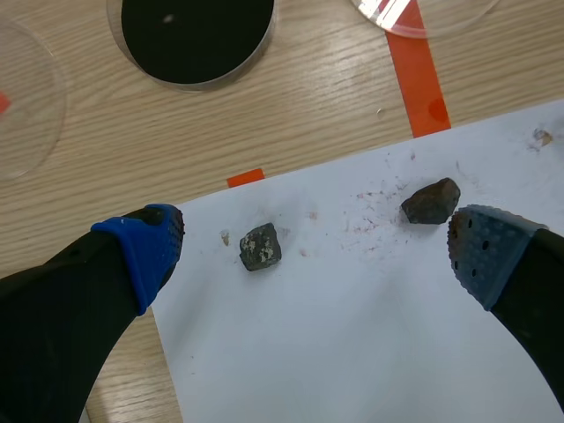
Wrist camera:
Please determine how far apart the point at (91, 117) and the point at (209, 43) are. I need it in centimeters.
I get 7.8 cm.
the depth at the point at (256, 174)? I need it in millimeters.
Depth: 189 mm.
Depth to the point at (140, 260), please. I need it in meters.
I'd say 0.092 m.
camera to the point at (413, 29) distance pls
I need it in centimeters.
Looks like 18.2 cm.
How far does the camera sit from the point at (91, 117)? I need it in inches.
The depth is 7.6 in.
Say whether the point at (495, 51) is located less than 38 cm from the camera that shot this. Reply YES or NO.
YES.
